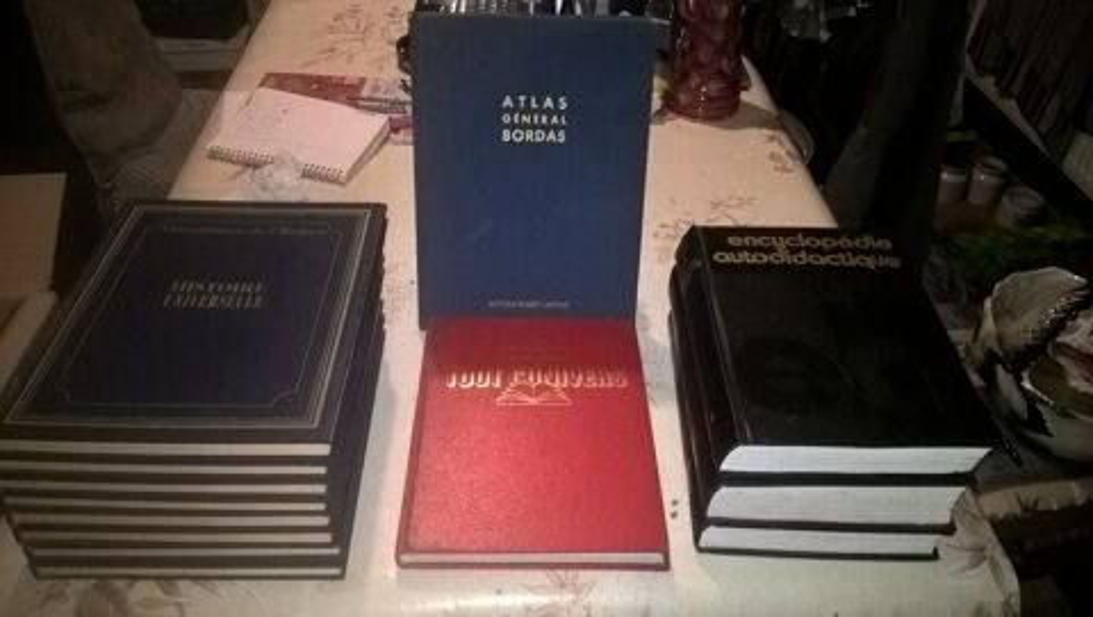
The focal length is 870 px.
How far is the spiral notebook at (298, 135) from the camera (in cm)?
120.4
